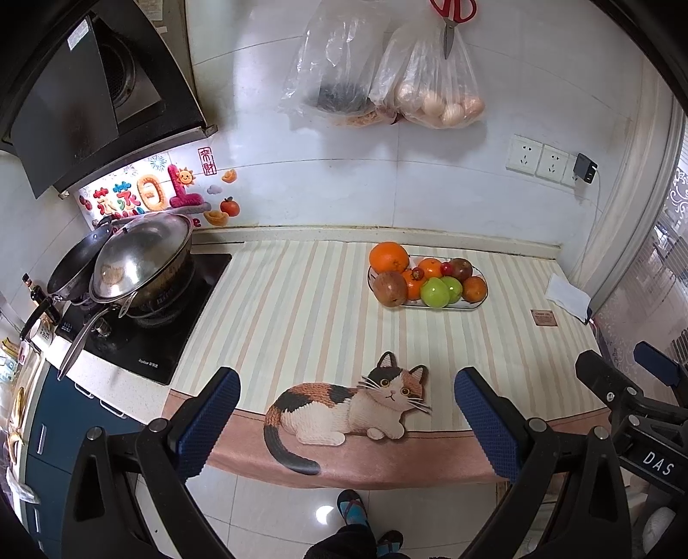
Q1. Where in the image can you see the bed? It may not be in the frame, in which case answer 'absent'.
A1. absent

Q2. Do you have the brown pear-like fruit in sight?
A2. yes

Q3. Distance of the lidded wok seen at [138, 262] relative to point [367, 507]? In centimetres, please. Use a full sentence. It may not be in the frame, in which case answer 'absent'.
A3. Measured in 3D, the distance from point [367, 507] to the lidded wok seen at [138, 262] is 116.3 centimeters.

